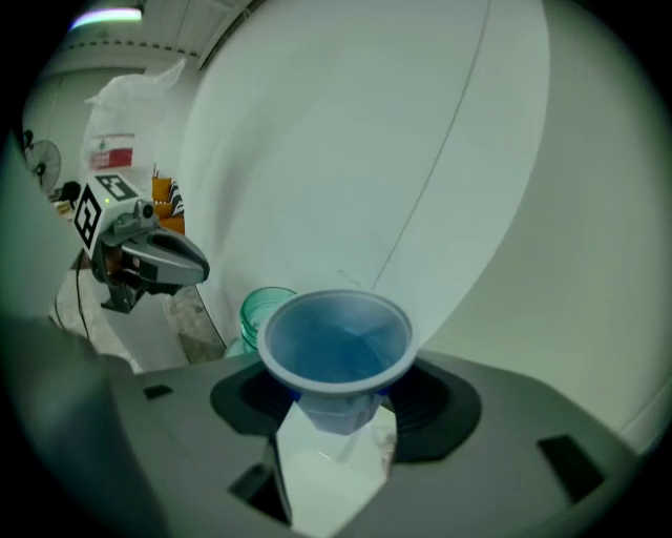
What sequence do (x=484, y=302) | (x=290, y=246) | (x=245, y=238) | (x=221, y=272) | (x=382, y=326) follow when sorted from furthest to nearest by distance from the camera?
(x=221, y=272) > (x=245, y=238) > (x=290, y=246) > (x=484, y=302) > (x=382, y=326)

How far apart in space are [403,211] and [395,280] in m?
0.07

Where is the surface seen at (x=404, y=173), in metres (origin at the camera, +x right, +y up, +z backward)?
(0.068, 0.096, -0.144)

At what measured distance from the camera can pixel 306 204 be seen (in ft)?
0.74

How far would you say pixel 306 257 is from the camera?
0.808 ft

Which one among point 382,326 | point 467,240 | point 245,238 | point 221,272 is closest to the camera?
point 382,326

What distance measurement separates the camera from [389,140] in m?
0.14

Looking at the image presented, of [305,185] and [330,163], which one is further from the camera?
[305,185]

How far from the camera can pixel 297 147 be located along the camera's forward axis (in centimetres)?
21.3

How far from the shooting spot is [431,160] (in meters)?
0.13

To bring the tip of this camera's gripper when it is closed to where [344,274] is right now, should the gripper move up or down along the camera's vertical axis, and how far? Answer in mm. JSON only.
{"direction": "up", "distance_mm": 42}

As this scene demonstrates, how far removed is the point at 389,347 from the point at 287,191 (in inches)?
10.27

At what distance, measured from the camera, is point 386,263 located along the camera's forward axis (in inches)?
6.84

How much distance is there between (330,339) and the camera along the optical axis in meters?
0.10

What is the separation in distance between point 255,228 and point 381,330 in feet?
1.09

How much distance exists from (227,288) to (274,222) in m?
0.41

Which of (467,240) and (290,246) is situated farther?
(290,246)

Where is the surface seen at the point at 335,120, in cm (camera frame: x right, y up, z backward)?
(-0.5, 19.9, -16.9)

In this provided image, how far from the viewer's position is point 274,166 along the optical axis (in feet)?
0.82

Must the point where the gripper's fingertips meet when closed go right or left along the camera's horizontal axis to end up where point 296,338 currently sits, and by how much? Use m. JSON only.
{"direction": "left", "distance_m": 0.019}

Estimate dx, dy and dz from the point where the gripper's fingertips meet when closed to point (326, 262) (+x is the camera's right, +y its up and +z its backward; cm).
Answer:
(-1.1, 6.0, -11.9)

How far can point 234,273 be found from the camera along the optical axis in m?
0.44

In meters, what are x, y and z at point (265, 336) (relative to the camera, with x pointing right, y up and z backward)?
(-0.035, -0.033, -0.067)

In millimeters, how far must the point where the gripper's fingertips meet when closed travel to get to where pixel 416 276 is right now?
111

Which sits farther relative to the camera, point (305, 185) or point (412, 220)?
point (305, 185)

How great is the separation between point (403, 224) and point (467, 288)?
0.301 ft

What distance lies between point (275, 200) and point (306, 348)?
259 millimetres
